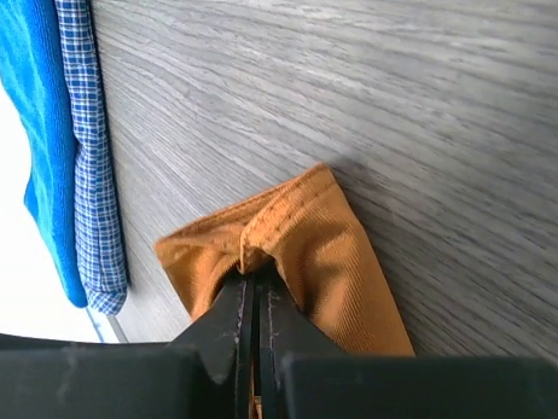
(1) If I'm looking through this camera, how far away is the napkin at (330,252)?
1. 11.2 centimetres 2. 23.5 centimetres
Solution: 1
(2) Depth to the checked cloth at (88,129), please.
1. 13.5 centimetres 2. 19.8 centimetres 3. 29.0 centimetres 4. 9.2 centimetres
Solution: 3
(3) Find out if point (236,135) is farther than 9 centimetres from the camera
1. Yes 2. No
Solution: 1
(4) how far between the checked cloth at (88,129) and the napkin at (330,252)
1. 22.7 centimetres 2. 44.7 centimetres
Solution: 1
(5) How much distance separates the camera from point (458,238)?
1. 9.4 centimetres 2. 29.4 centimetres 3. 16.6 centimetres 4. 5.3 centimetres
Solution: 1
